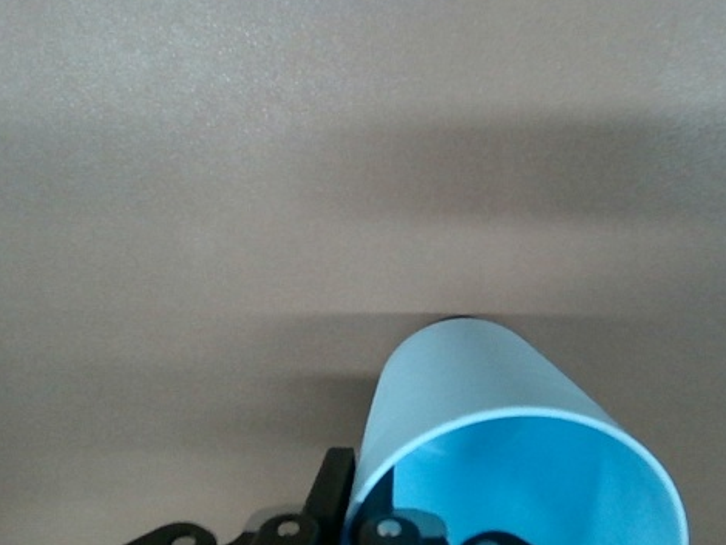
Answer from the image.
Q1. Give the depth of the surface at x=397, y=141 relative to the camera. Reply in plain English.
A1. The camera is 18.6cm from the surface at x=397, y=141.

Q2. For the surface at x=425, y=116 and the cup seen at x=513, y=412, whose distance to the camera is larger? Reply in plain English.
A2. That would be the surface at x=425, y=116.

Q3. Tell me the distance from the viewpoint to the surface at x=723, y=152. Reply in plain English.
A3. I'd say 17.8cm.

